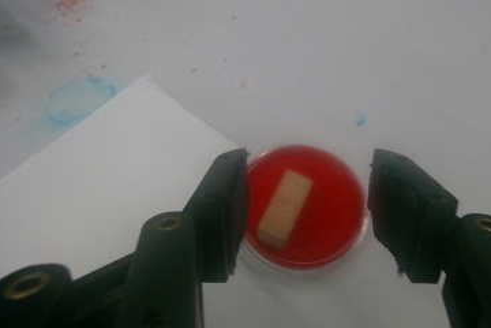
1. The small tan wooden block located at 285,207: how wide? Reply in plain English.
That'd be about 16 mm.
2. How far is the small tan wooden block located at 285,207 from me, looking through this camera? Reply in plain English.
Close to 148 mm.
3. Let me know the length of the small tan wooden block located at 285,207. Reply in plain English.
I make the small tan wooden block located at 285,207 about 39 mm.
